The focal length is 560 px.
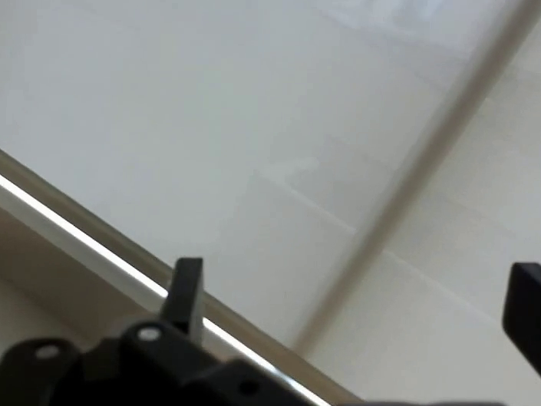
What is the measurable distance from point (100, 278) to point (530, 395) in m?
0.779

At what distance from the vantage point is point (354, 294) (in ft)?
3.478

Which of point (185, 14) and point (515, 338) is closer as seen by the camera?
point (515, 338)

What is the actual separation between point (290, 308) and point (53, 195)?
518 mm

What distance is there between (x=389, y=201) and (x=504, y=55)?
319 mm

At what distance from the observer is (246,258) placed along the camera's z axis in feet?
3.484

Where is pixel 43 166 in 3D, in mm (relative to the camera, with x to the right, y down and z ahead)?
(-454, -72, 1109)

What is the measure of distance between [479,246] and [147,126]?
0.644 metres

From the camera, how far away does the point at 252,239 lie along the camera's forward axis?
105.6 cm

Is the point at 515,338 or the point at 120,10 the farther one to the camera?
the point at 120,10

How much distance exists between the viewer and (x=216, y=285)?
3.530ft

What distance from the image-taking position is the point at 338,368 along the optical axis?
1.075m

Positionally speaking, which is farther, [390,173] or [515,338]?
[390,173]

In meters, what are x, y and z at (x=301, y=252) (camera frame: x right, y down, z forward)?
(0.058, 0.092, 1.050)

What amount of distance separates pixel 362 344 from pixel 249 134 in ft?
1.470

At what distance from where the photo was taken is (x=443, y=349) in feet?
3.371

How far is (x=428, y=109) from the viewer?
100.4 centimetres

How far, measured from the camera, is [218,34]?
1.029 m

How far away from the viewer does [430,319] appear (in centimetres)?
103.4

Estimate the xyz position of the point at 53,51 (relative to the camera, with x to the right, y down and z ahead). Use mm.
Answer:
(-420, -293, 1079)

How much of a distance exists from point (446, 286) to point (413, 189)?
0.605 ft
